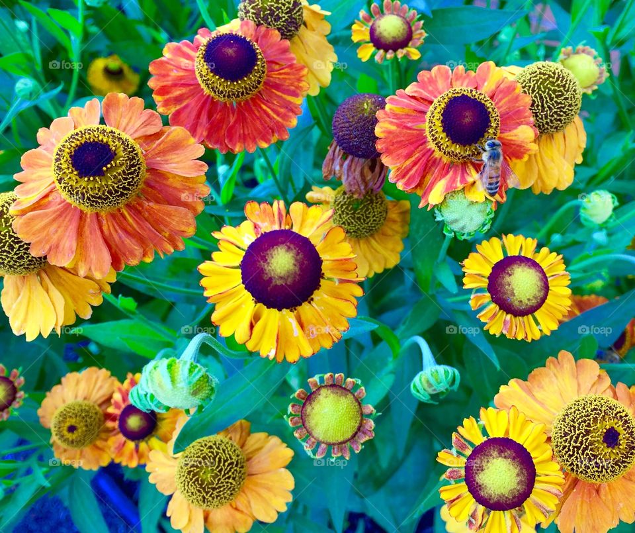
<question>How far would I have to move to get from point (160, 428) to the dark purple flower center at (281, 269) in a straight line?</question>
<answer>3.6 inches.</answer>
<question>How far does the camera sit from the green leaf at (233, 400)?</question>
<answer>8.6 inches.</answer>
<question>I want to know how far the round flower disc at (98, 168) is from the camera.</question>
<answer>7.8 inches.</answer>
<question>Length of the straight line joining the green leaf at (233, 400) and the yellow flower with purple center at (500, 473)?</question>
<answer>2.7 inches.</answer>
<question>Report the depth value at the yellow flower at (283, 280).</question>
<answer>7.5 inches.</answer>
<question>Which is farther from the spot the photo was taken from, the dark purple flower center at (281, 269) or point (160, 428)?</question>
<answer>Point (160, 428).</answer>
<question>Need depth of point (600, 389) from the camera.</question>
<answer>8.6 inches.</answer>
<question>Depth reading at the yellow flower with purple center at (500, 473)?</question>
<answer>7.7 inches.</answer>
